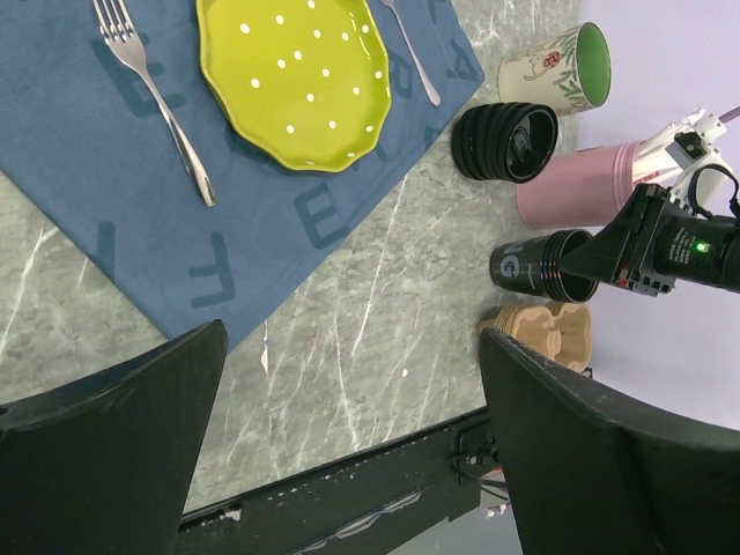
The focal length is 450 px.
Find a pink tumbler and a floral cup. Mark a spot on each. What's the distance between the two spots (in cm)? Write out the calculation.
Pink tumbler: pixel (579, 191), depth ≈ 59.4 cm
Floral cup: pixel (555, 67), depth ≈ 55.8 cm
Difference across the image ≈ 15.4 cm
Depth difference = 59.4 - 55.8 = 3.6 cm
Total distance = √(difference across the image² + depth difference²) = √(15.4² + 3.6²) = 15.8 cm
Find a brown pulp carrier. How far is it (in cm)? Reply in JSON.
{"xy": [545, 327], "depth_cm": 60.4}
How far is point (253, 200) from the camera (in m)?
0.388
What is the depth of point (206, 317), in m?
0.358
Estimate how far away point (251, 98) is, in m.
0.376
